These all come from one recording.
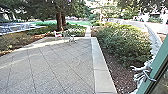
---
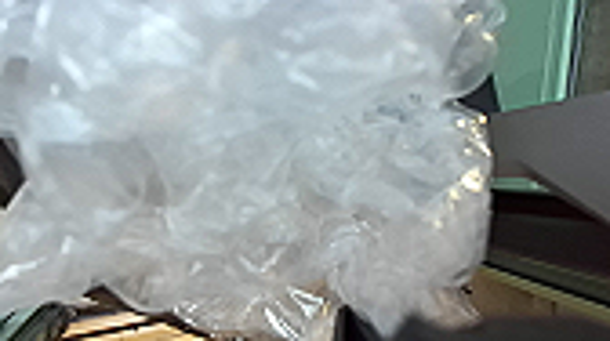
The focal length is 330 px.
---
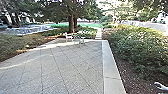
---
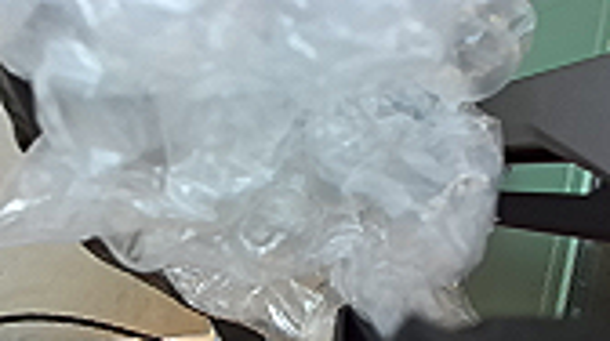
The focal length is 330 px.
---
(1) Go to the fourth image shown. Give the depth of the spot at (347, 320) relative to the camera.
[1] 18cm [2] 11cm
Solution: 2
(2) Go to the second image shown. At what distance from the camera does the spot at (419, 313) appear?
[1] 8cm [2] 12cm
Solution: 2
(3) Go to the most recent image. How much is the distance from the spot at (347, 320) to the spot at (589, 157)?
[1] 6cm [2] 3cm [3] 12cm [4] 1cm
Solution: 3
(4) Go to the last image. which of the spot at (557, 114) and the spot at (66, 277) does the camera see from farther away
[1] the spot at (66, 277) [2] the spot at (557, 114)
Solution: 1
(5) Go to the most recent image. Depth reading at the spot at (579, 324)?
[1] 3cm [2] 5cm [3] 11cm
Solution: 2
